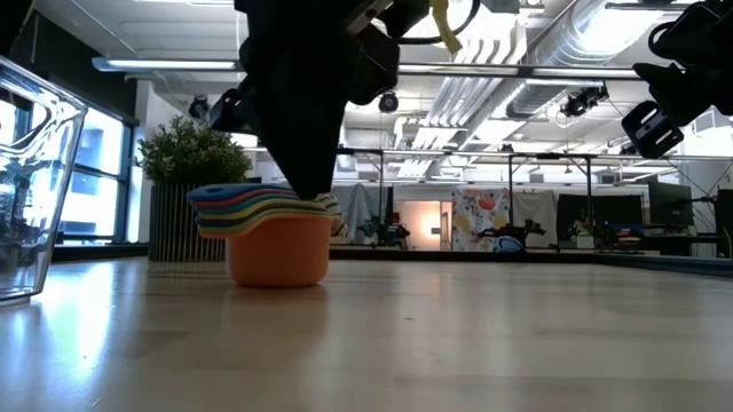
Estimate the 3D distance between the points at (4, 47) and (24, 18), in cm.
3.5
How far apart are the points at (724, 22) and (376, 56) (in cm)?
29.1
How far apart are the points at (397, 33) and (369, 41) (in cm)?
5.9
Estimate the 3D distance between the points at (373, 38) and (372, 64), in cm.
1.8
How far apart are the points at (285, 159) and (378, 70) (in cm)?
10.1
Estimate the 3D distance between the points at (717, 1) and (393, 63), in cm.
32.0
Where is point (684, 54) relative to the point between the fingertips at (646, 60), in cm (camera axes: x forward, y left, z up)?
-1.5, -1.8, -0.1
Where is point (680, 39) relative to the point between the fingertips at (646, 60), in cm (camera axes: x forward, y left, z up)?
-0.8, -2.1, 1.3
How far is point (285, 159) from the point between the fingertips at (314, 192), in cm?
2.7
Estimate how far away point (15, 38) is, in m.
0.373
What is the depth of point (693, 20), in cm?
35.4
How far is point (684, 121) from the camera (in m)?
0.337
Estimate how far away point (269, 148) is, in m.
0.239
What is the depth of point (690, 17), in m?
0.356
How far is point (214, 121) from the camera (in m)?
0.282
